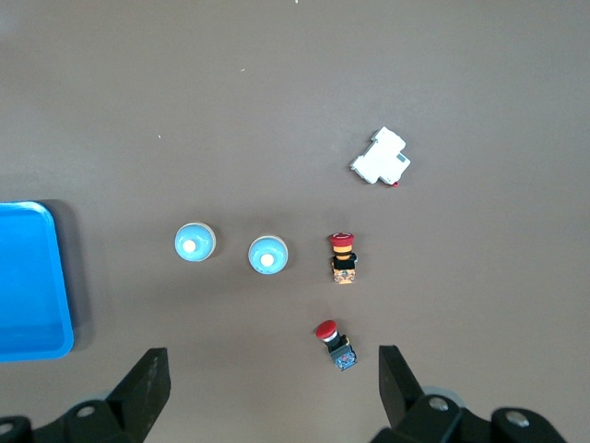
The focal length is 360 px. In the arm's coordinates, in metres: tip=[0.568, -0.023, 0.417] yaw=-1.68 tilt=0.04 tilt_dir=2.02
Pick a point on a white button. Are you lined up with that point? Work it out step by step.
White button: at (267, 258)
Going straight down, the gripper lands at: (297, 224)
Error right in the picture ~ -0.045 m
Error up in the picture ~ -0.048 m
Picture right, in the arm's axes = (cos(yaw), sin(yaw)) = (cos(-1.68), sin(-1.68)) = (-0.109, -0.994)
Picture up, in the arm's axes = (-sin(yaw), cos(yaw)) = (0.994, -0.109)
Move = error right * picture right + error up * picture up = -0.045 * (-0.109, -0.994) + (-0.048) * (0.994, -0.109) = (-0.043, 0.050) m
Target = tip + move = (0.568, -0.023) + (-0.043, 0.050) = (0.525, 0.027) m
Length of the move = sqrt((-0.043)**2 + 0.050**2) = 0.066 m
Lined up (within 0.02 m)? 0.066 >= 0.02, so no
